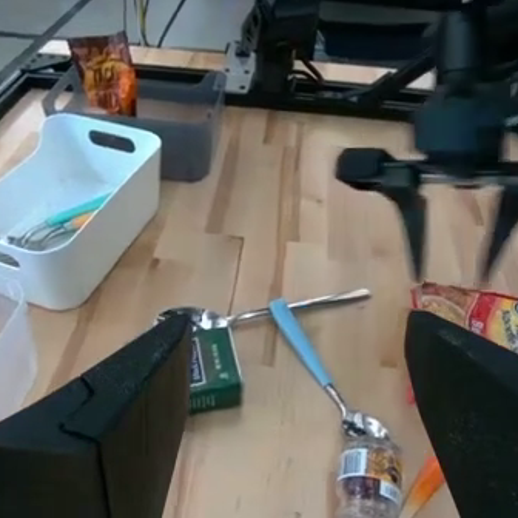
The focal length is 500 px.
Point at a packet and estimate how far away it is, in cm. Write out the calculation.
Pixel: (99, 53)
Endpoints: (82, 82), (135, 69)
Size in the image = √((135 − 82)² + (82 − 69)²) = 55 px
Actual size ≈ 6.7 cm
Distance = focal length × actual size ÷ size in the image = 500 × 6.7 ÷ 55 = 60.9 cm
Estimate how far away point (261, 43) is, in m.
0.689
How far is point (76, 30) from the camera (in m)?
3.236
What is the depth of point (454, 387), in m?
0.085
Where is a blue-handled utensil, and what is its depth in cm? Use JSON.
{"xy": [359, 424], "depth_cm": 37.0}
